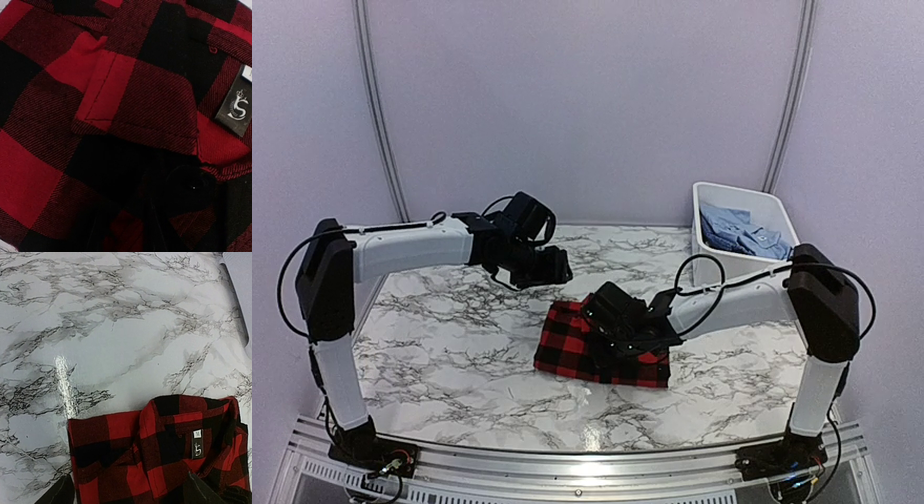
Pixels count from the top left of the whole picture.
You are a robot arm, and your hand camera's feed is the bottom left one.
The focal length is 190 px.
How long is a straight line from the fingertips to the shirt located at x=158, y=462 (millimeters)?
109 millimeters
